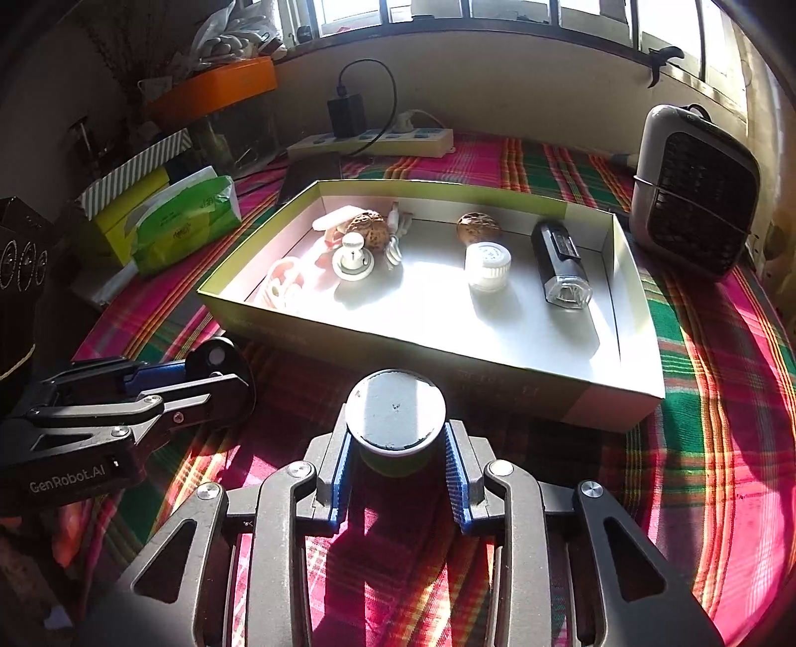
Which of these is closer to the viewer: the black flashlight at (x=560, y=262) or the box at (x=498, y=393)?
the box
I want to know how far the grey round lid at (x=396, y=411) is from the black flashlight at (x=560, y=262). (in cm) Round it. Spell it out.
thirteen centimetres
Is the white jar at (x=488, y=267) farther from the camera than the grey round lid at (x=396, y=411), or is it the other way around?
the white jar
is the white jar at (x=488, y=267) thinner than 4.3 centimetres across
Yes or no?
yes
